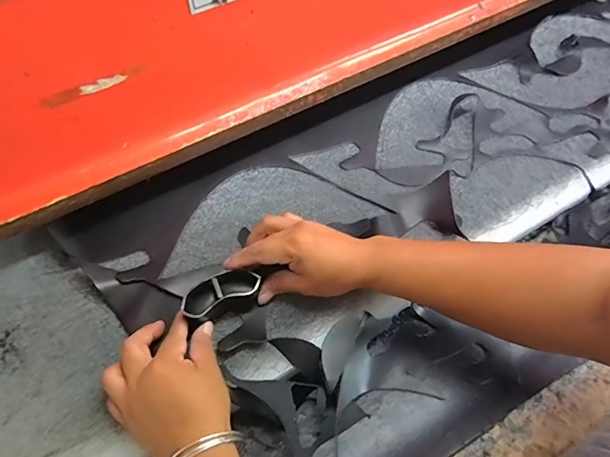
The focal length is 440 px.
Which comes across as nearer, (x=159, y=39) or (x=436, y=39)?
(x=159, y=39)

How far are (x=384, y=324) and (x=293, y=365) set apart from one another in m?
0.110

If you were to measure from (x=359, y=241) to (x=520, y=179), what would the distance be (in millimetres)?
255

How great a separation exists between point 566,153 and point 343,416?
43.8cm

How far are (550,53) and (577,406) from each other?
0.515 m

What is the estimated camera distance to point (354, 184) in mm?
542

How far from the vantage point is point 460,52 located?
0.690 m

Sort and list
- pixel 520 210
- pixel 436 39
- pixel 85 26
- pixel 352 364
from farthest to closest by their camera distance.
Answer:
pixel 436 39, pixel 520 210, pixel 352 364, pixel 85 26

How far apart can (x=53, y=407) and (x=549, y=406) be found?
469mm

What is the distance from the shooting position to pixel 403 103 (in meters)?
0.615

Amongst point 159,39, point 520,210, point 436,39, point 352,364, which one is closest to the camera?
point 159,39

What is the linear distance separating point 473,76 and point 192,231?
46.0 centimetres

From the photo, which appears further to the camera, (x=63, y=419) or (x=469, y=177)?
(x=469, y=177)

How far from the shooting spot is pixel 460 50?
27.08 inches

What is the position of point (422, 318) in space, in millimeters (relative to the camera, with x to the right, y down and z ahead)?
(131, 101, 491)

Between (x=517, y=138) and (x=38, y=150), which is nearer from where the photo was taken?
(x=38, y=150)

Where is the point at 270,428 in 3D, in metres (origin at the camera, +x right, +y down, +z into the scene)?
(-0.033, 0.195, 0.430)

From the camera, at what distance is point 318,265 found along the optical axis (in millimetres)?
418

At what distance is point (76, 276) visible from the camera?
46.8 centimetres

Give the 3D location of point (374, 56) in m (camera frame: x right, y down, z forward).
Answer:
(0.087, -0.214, 0.551)

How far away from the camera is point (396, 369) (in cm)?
46.5

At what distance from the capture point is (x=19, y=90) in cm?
35.9

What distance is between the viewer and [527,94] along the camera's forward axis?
631 mm
